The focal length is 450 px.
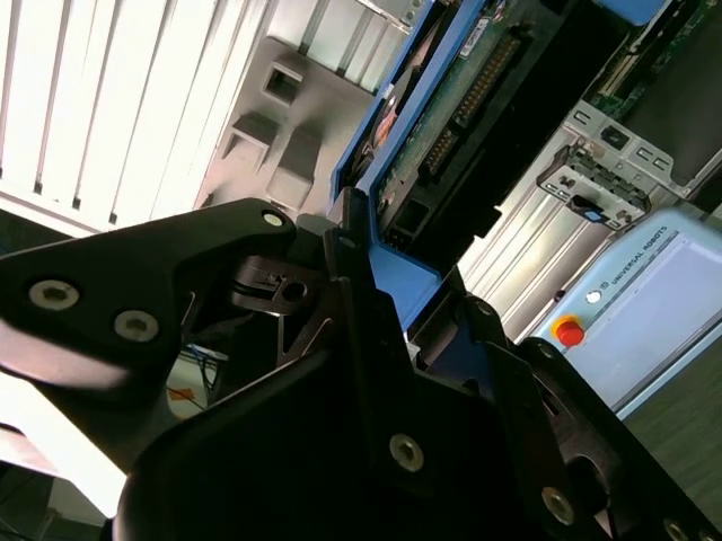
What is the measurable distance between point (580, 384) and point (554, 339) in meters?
0.464

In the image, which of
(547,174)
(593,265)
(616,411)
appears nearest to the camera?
(547,174)

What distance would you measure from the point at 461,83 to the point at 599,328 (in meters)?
0.507

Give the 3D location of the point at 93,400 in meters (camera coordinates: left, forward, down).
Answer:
(0.040, 0.066, 0.020)

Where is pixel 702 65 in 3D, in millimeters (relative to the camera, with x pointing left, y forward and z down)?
(-281, 363, -166)

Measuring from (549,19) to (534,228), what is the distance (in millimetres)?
429

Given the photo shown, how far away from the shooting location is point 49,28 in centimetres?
40.1

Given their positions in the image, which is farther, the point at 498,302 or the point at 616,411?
the point at 616,411

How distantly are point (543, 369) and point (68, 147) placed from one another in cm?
51.1

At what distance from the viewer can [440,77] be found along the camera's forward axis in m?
0.142

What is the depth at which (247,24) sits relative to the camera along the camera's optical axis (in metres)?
0.401

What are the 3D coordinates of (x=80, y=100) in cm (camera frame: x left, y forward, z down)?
(27.4, 43.3, -16.4)

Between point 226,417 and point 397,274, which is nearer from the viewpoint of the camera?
point 226,417

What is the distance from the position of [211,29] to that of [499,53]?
372 millimetres

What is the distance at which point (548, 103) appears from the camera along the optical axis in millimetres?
117

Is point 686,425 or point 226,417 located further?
point 686,425

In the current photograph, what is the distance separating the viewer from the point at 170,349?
2.70 inches

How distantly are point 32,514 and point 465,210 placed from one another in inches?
96.01

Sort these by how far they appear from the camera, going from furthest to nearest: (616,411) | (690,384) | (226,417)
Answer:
(690,384)
(616,411)
(226,417)

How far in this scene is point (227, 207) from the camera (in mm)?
105

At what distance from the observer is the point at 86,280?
0.072 meters

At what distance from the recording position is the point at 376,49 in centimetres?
41.1

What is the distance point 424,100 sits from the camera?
0.146 m
